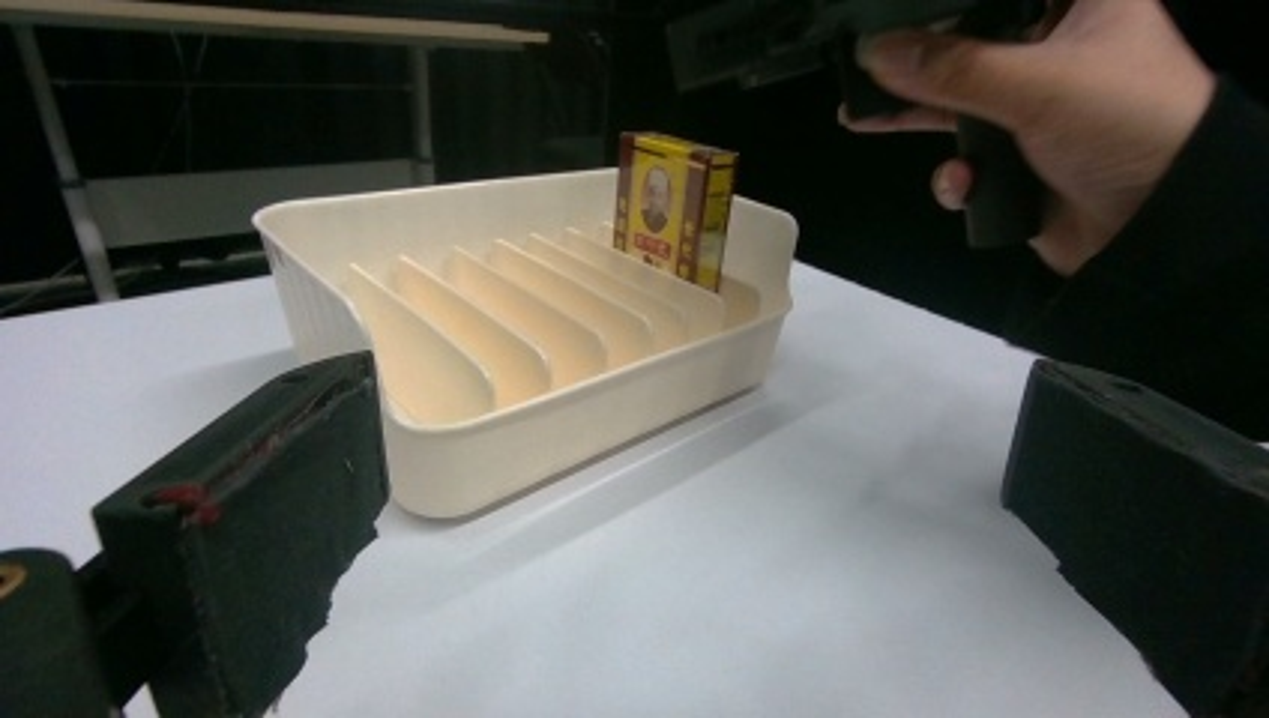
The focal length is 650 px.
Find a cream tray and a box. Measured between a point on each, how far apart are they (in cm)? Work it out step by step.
Cream tray: pixel (417, 279), depth ≈ 30.6 cm
Box: pixel (674, 180), depth ≈ 31.6 cm
Gap across the image ≈ 13.1 cm
Depth gap = 31.6 - 30.6 = 1.0 cm
Total distance = sqrt(gap across the image^2 + depth gap^2) = sqrt(13.1^2 + 1.0^2) = 13.1 cm
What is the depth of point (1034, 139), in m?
0.217
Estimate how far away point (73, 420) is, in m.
0.285
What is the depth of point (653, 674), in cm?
20.3
